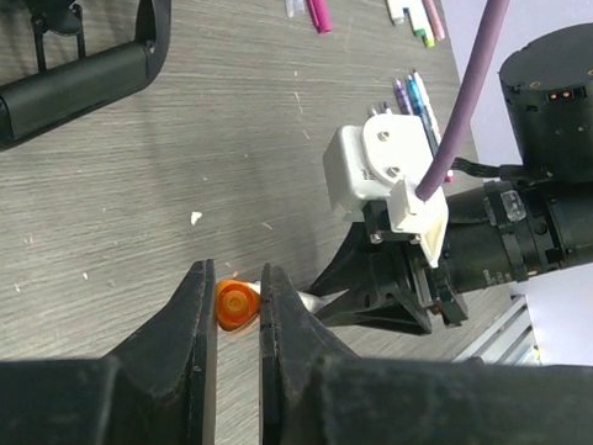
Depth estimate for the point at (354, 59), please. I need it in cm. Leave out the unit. 51.0
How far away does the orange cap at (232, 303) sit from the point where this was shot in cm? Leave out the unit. 14.0
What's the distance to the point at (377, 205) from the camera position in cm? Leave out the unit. 24.0
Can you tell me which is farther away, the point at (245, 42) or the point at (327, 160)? point at (245, 42)
